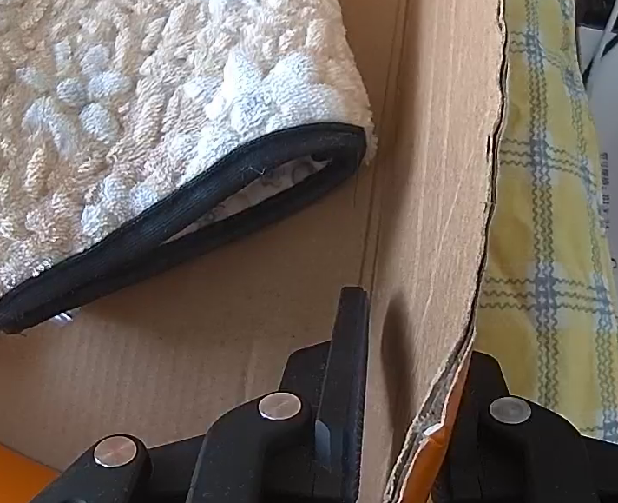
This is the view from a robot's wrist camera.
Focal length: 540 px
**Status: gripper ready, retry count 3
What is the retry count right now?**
3

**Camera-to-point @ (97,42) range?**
About 0.139 meters

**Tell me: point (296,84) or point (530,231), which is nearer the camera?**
Point (296,84)

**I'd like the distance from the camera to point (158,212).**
About 0.127 meters

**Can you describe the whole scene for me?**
A cardboard box with some orange on its outside holds a nubbly cream and white textile with a black border. A black gripper reaches in from the bottom, with one finger inside the box and the other outside its wall. To the right of the box is a yellow cloth with a grey and white checked pattern.

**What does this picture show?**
A black gripper has its fingers on either side of a cardboard box's wall, with a fluffy cream textile with black edging lying inside the box.

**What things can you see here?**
Fluffy folded fabric item, cardboard box, checked cloth, black gripper

